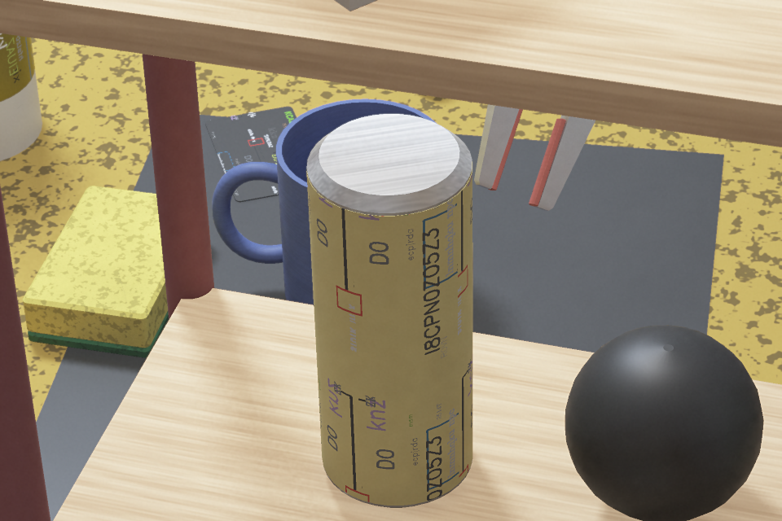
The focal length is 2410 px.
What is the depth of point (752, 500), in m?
0.830
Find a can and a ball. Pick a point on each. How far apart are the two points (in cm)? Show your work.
Can: pixel (393, 308), depth ≈ 77.1 cm
Ball: pixel (664, 423), depth ≈ 77.9 cm
Offset across the image ≈ 9.6 cm
Depth offset = 77.9 - 77.1 = 0.8 cm
Distance = √(offset across the image² + depth offset²) = √(9.6² + 0.8²) = 9.6 cm
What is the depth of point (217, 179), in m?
1.398
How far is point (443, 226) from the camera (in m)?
0.759
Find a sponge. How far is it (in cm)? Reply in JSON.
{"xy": [103, 278], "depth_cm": 127.9}
